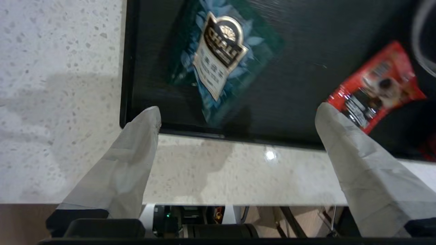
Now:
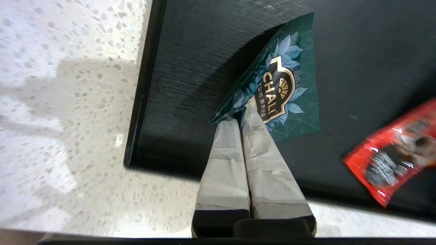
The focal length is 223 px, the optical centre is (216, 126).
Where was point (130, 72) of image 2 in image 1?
[116, 39]
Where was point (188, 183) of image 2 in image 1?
[182, 142]
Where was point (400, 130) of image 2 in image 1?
[365, 74]
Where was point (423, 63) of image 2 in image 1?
[380, 11]
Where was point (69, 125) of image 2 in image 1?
[64, 95]
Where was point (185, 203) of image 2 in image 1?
[180, 164]
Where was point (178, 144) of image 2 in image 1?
[168, 105]
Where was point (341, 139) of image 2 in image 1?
[315, 89]
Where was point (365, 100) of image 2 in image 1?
[333, 50]
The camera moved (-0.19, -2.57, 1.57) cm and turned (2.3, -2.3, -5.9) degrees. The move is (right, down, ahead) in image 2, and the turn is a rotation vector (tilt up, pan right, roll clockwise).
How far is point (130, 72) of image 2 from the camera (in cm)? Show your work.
Match in image 1: (116, 39)
Lens distortion: small
Without the rotation = (116, 39) rotated by (-2.3, 2.3, 5.9) degrees = (137, 41)
Shift in y = 41 − 72 = -31 px
Pixels from centre = 41 − 126 = -85 px
Depth = (focal length × move down − pixels from centre × move ahead) ÷ shift = (223 × (-2.57) − (-85) × 1.57) ÷ (-31) = (-573.11 − (-133.45)) ÷ (-31) = -439.66 ÷ (-31) = 14.2 cm
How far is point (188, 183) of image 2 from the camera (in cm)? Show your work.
Match in image 1: (182, 142)
Lens distortion: small
Without the rotation = (182, 142) rotated by (-2.3, 2.3, 5.9) degrees = (189, 148)
Shift in y = 148 − 183 = -35 px
Pixels from centre = 148 − 126 = 22 px
Depth = (focal length × move down − pixels from centre × move ahead) ÷ shift = (223 × (-2.57) − 22 × 1.57) ÷ (-35) = (-573.11 − 34.54) ÷ (-35) = -607.65 ÷ (-35) = 17.4 cm
